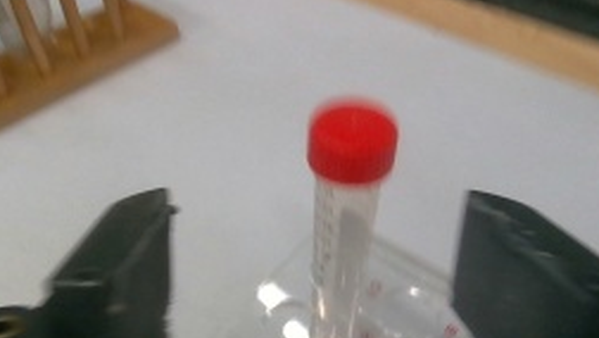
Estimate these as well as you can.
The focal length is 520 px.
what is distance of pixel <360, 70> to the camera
Roughly 36.7 cm

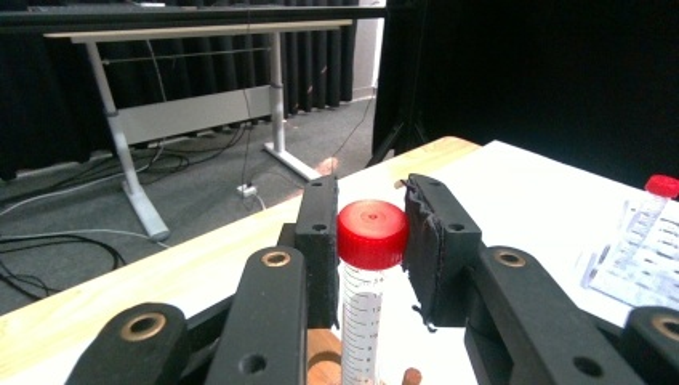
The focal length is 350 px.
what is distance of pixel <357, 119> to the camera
Roughly 251.7 cm

